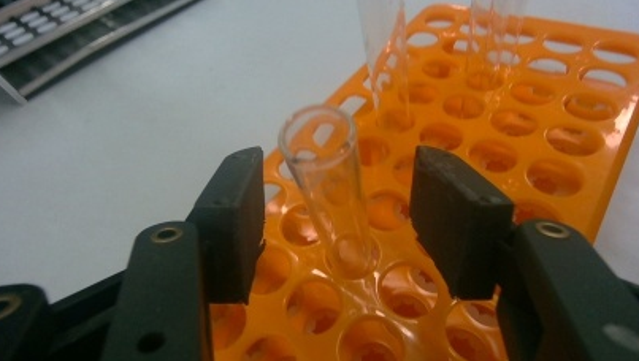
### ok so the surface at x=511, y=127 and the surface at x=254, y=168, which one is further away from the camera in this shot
The surface at x=511, y=127 is deeper.

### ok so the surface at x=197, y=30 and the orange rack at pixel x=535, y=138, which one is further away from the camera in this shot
The surface at x=197, y=30 is deeper.

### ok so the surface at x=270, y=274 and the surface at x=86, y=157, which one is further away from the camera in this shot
The surface at x=86, y=157 is deeper.

